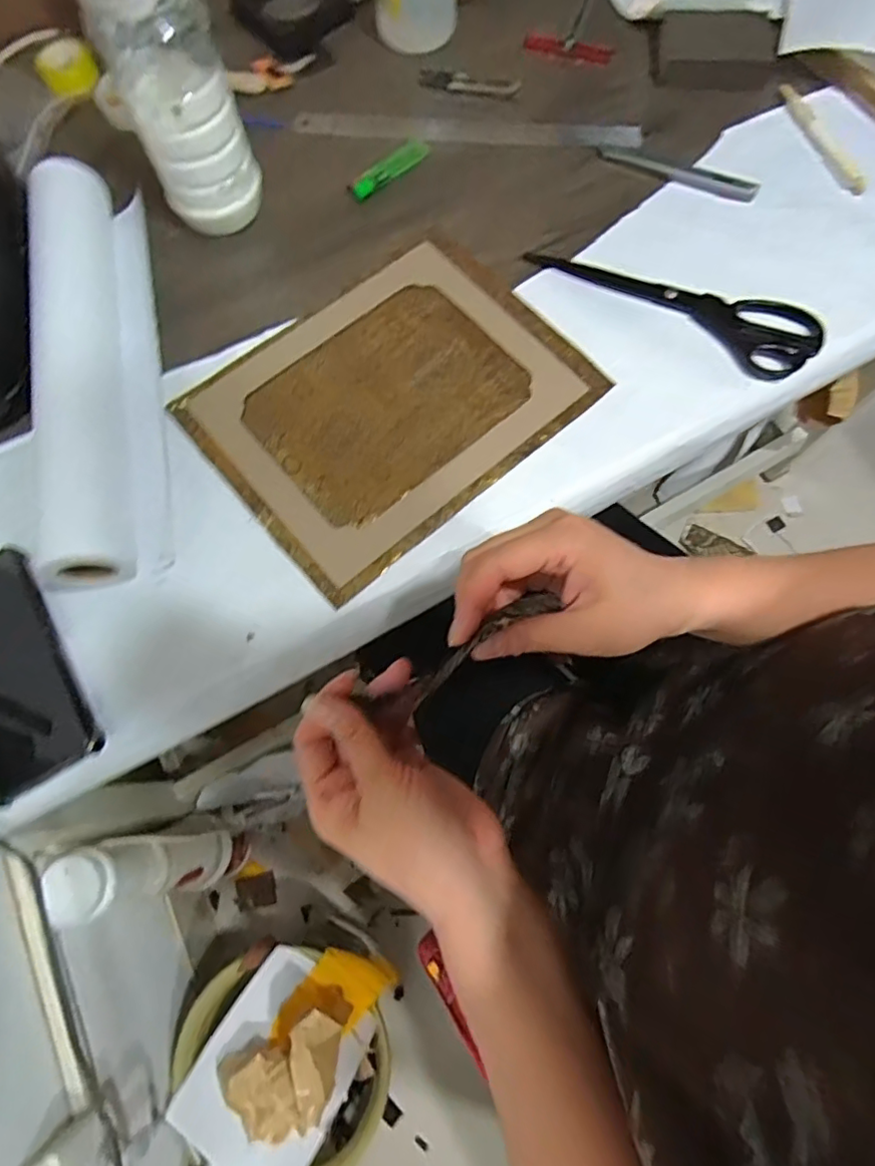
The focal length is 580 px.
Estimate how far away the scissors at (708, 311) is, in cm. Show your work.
Opposite edges: (522, 258), (820, 321)
Actual span across the line of sight ~ 25.3 cm
Apparent span = sqrt((820 - 522)**2 + (321 - 258)**2) = 305 px
Distance = focal length * actual span / apparent span = 580 * 25.3 / 305 = 48.1 cm
